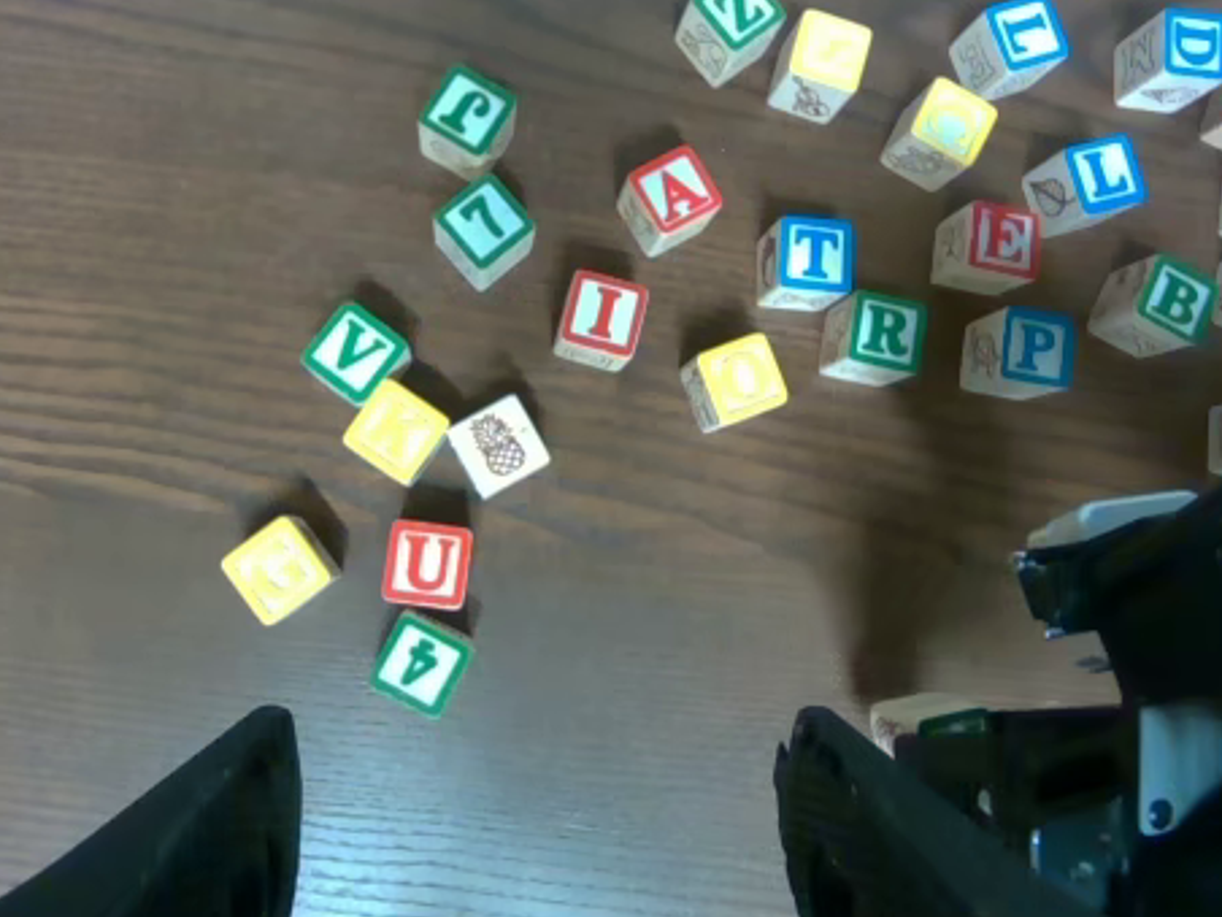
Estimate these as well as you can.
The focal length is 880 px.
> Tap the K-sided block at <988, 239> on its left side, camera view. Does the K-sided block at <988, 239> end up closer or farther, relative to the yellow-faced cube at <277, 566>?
farther
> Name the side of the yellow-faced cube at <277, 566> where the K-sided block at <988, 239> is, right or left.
right
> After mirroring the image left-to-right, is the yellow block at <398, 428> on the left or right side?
right
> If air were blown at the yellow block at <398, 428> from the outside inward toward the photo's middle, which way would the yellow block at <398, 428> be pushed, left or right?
right
